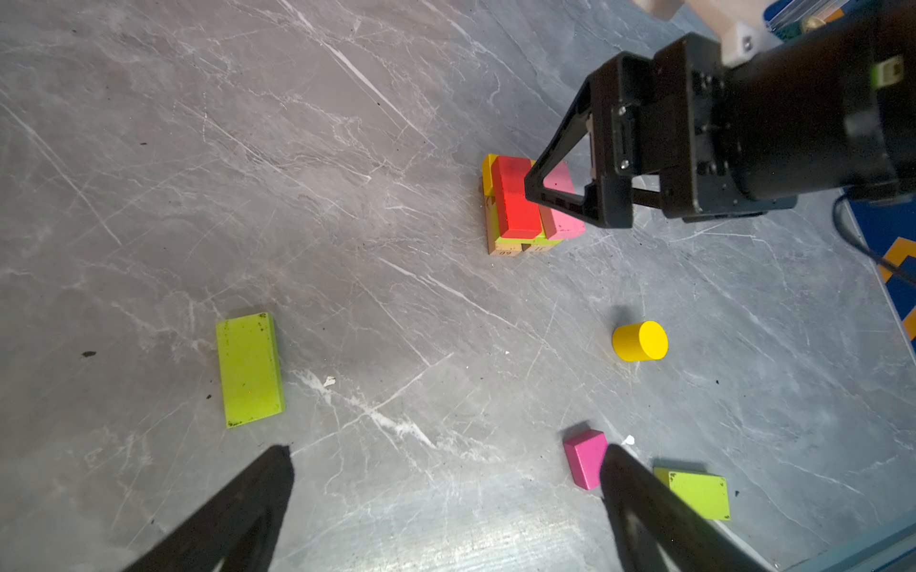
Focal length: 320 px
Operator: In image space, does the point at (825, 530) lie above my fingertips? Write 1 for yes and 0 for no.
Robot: 0
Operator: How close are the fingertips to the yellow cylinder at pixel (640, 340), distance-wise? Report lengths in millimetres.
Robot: Roughly 235 mm
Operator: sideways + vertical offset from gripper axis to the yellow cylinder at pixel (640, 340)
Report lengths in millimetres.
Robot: Right by 163 mm; down by 73 mm
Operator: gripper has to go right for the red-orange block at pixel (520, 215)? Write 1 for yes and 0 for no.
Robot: 1
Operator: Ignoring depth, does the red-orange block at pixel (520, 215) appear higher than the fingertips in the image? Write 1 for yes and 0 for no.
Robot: 1
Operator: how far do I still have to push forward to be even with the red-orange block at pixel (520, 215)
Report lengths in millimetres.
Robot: Roughly 178 mm
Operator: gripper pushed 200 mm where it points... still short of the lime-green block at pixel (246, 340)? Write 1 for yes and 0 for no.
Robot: 0
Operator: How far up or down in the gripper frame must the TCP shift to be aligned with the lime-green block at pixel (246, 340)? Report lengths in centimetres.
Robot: Down by 3.5 cm
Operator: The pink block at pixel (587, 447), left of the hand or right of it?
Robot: Right
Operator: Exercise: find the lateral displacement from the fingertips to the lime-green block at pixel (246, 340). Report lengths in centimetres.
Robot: Left by 12.4 cm
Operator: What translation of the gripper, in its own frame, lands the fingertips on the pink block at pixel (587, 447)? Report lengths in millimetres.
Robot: Right by 109 mm; down by 129 mm; forward by 103 mm
